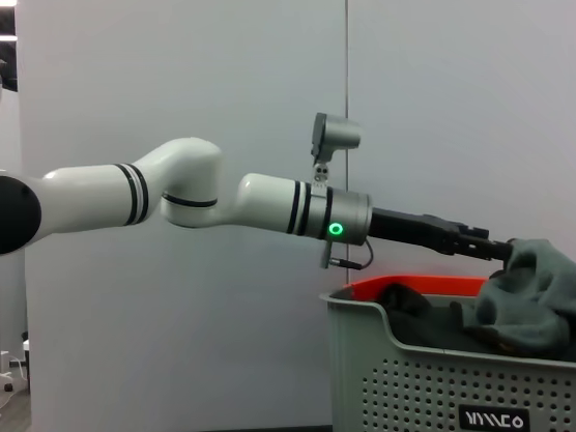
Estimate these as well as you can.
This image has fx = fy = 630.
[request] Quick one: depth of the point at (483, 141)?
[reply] 0.850m.
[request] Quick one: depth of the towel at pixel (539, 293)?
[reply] 0.608m.
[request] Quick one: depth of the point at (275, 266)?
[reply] 0.839m.
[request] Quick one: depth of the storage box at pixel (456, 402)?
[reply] 0.557m.
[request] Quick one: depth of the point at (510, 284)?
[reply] 0.643m.
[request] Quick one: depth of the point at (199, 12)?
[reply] 0.823m.
